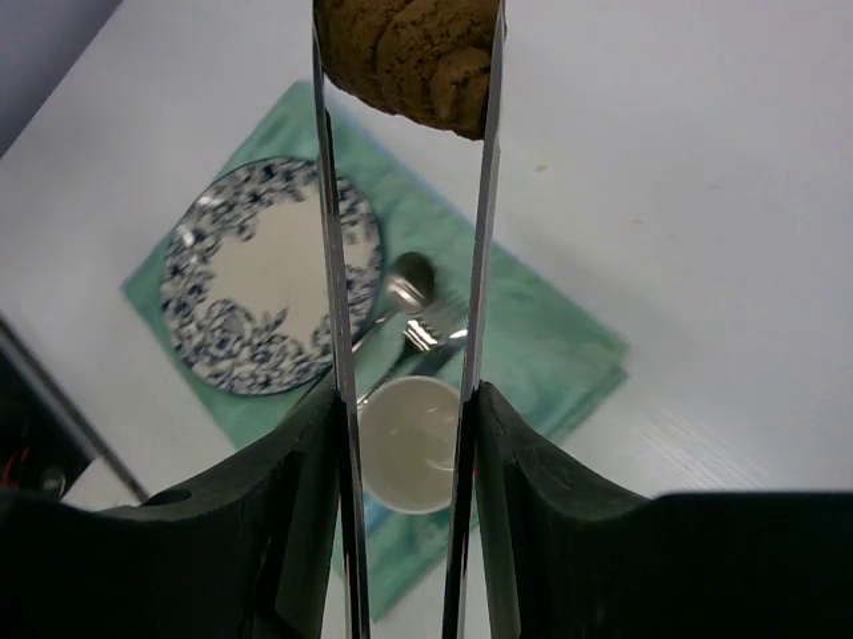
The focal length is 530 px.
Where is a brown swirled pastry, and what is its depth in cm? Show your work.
Pixel: (413, 59)
Endpoints: (325, 69), (488, 69)
Apparent size = 488 - 325 = 163 px
Actual size ≈ 4.9 cm
Depth = focal length × actual size / apparent size = 530 × 4.9 / 163 = 15.9 cm
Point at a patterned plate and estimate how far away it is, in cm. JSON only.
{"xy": [244, 305], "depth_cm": 47.2}
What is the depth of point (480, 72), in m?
0.14
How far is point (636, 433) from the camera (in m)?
0.38
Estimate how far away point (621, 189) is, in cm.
41.2
